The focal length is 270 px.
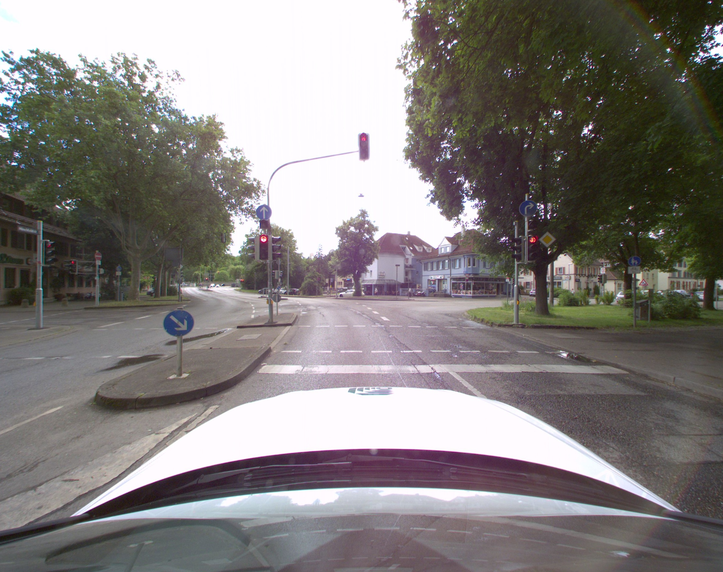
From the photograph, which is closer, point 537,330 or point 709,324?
point 537,330

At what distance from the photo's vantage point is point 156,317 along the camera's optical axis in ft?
48.4

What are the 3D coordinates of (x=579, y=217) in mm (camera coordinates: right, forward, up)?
(9310, 11849, 2891)

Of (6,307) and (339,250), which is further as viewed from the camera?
(339,250)

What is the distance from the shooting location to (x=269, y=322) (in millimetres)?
10546

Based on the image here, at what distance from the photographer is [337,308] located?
18.5m

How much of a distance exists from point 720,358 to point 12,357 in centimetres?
1562

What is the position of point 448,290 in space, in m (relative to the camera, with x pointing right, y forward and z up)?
(14.55, 47.89, -1.02)

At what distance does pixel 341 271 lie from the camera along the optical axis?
39.4m

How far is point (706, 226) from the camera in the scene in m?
14.1

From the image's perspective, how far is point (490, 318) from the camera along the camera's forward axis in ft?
38.3

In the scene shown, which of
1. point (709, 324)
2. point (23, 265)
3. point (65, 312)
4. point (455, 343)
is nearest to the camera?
point (455, 343)

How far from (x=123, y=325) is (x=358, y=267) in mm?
27710

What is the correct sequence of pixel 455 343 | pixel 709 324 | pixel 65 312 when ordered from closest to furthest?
pixel 455 343 → pixel 709 324 → pixel 65 312

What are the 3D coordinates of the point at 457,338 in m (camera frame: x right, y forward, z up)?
(2.65, 7.93, -1.57)

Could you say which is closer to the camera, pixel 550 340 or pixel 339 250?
pixel 550 340

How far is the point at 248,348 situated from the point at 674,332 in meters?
14.4

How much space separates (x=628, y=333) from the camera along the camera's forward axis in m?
9.54

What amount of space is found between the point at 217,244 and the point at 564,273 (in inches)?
2339

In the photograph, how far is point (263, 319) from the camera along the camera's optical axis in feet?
38.9

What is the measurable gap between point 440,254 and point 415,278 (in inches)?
463

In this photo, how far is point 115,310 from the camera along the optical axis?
60.9ft

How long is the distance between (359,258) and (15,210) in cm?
3220
